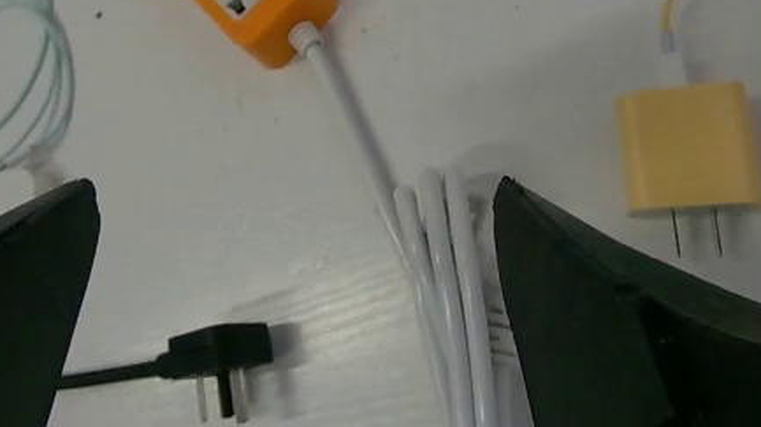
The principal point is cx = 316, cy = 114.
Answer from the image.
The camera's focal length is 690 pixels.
From the spot where the gripper fingertips meet, where is the yellow plug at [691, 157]? I want three numbers in inches, along the camera axes x right, y down, z forward.
=> (5.1, -0.2, 3.1)
